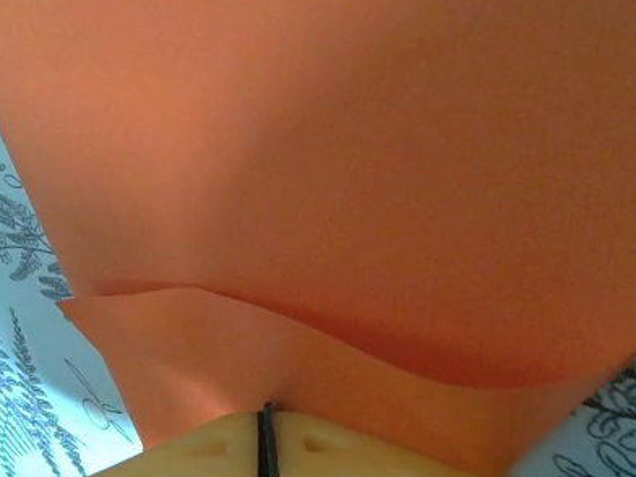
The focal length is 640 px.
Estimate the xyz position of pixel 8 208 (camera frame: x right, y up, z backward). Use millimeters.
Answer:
(-60, 6, -117)

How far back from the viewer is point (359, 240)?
0.07 m

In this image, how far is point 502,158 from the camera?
0.06 meters

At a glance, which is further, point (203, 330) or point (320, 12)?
point (203, 330)

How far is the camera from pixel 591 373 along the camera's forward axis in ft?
0.20

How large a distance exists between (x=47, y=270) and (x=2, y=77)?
3.9cm

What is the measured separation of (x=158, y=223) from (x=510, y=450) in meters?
0.05

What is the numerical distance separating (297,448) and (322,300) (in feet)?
0.06

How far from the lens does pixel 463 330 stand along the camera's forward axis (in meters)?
0.07

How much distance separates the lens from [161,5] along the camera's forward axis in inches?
2.78

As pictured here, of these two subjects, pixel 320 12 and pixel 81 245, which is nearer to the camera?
pixel 320 12

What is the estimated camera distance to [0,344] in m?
0.15

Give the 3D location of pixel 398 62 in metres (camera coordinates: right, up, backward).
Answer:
(0.007, 0.016, -0.058)

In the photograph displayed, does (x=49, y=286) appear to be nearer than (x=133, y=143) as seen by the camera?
No

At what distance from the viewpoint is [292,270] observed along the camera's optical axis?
7.8 centimetres

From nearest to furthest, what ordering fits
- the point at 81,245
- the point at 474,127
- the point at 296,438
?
the point at 474,127, the point at 296,438, the point at 81,245

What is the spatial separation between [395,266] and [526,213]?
0.02 metres

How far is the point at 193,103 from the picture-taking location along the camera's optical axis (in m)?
0.07

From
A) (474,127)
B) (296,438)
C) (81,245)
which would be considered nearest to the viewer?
(474,127)

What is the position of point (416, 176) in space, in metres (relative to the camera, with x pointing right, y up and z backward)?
(0.009, 0.006, -0.062)

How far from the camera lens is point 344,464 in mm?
75

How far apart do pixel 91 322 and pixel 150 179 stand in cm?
4.1
